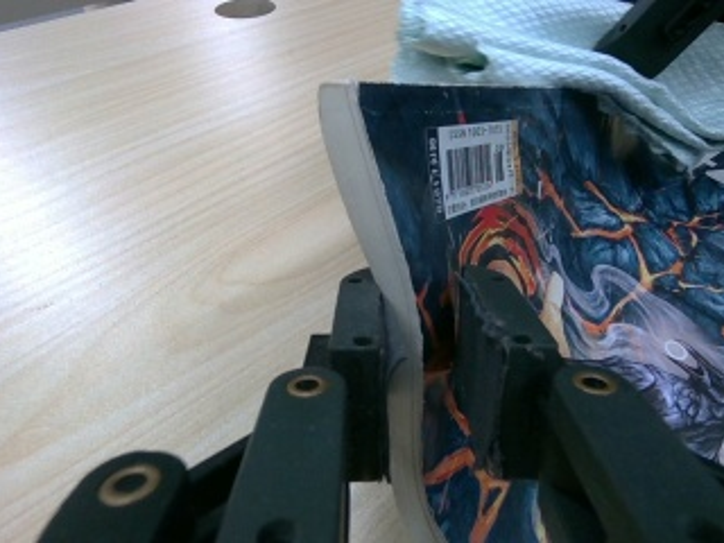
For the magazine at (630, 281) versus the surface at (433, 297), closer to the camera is the surface at (433, 297).
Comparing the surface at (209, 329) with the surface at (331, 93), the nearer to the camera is the surface at (331, 93).
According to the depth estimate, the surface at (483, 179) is 11.4 centimeters from the camera.
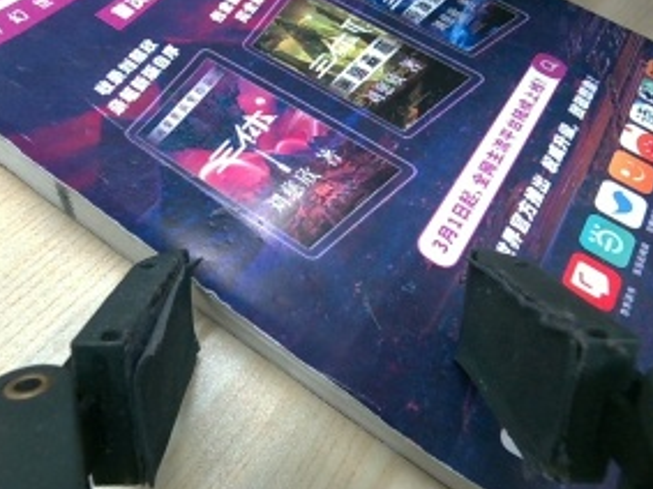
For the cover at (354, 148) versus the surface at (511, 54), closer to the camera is the cover at (354, 148).
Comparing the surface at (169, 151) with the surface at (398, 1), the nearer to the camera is the surface at (169, 151).
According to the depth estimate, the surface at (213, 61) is 14.0 centimeters from the camera.
